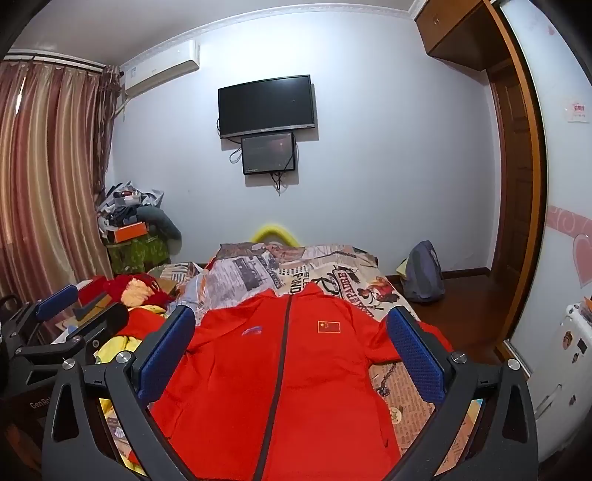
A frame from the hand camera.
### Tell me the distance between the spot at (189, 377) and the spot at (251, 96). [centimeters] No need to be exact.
Somewhere around 171 centimeters.

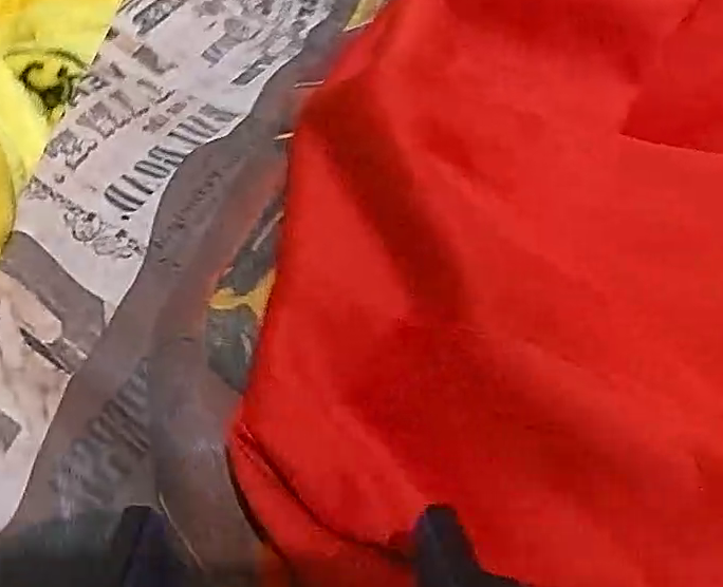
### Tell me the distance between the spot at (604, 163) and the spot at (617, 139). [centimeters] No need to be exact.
Somewhere around 2 centimeters.

